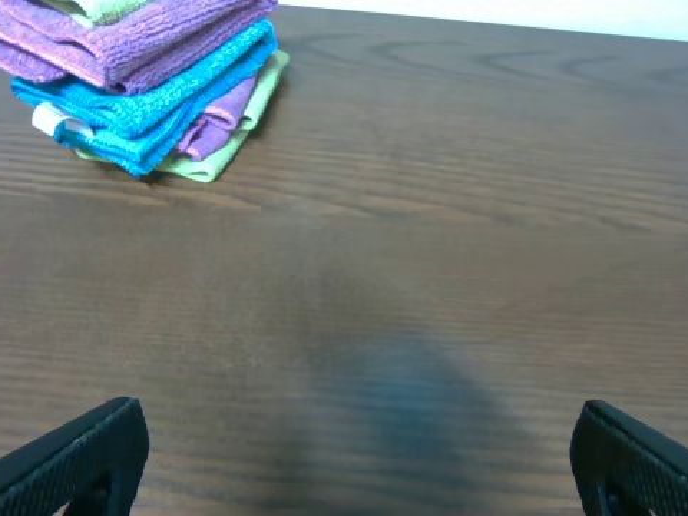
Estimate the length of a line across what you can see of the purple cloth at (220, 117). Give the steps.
Physical size ≈ 2.3 cm
Edge pixels: (207, 106), (234, 129)
Apparent size = √((234 - 207)² + (129 - 106)²) = 35 px
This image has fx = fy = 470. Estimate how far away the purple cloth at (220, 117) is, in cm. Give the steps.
Depth = focal length × physical size / apparent size = 470 × 2.3 / 35 = 30.9 cm
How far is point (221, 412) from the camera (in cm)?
21.8
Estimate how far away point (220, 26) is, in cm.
30.1
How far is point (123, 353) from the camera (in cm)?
23.2
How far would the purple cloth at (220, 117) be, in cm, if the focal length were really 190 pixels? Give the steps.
Depth = focal length × physical size / apparent size = 190 × 2.3 / 35 = 12.5 cm
